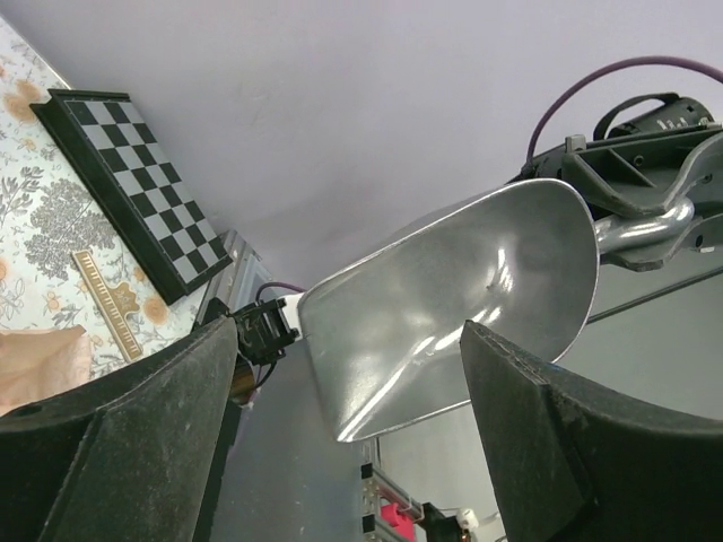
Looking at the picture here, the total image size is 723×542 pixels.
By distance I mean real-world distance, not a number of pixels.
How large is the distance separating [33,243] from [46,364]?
0.905 ft

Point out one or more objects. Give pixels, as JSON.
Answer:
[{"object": "grey metal scoop", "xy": [452, 299]}]

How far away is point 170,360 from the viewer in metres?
0.10

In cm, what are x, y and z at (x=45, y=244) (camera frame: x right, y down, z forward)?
(-35.6, -3.6, 50.8)

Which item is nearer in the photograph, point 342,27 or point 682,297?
point 342,27

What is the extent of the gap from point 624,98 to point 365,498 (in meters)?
0.88

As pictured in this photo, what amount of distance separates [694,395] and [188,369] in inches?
119.88

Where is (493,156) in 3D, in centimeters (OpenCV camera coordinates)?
(25.0, -21.1, 78.5)

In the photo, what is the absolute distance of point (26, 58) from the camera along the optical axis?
1.971 feet

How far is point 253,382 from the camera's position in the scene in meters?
0.72

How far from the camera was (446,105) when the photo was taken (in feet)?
2.38

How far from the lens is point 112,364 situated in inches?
20.45

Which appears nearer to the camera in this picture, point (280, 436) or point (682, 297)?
point (280, 436)

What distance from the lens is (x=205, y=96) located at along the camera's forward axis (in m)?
0.71

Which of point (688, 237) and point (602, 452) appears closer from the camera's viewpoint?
point (602, 452)

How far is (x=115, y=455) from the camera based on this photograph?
0.07m

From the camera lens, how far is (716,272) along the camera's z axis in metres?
2.70

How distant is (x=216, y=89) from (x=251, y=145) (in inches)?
4.04
